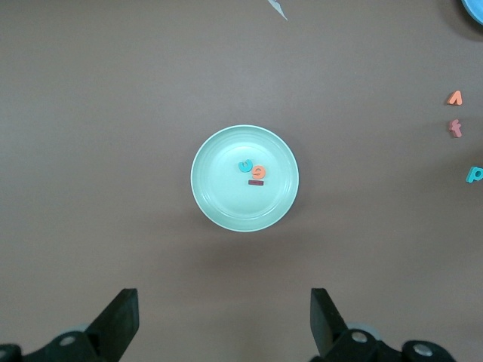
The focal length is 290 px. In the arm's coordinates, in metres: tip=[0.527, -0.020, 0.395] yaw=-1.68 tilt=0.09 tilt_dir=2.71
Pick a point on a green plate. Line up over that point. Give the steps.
Green plate: pixel (242, 207)
Where the gripper would land: (244, 180)
Error right in the picture ~ -0.004 m
Error up in the picture ~ -0.051 m
Picture right, in the arm's axes = (cos(yaw), sin(yaw)) = (cos(-1.68), sin(-1.68)) = (-0.109, -0.994)
Picture up, in the arm's axes = (-sin(yaw), cos(yaw)) = (0.994, -0.109)
Move = error right * picture right + error up * picture up = -0.004 * (-0.109, -0.994) + (-0.051) * (0.994, -0.109) = (-0.050, 0.010) m
Goal = tip + move = (0.527, -0.020) + (-0.050, 0.010) = (0.477, -0.010) m
Distance to move = sqrt((-0.050)**2 + 0.010**2) = 0.051 m
Lined up before moving (within 0.02 m)? 0.051 >= 0.02, so no
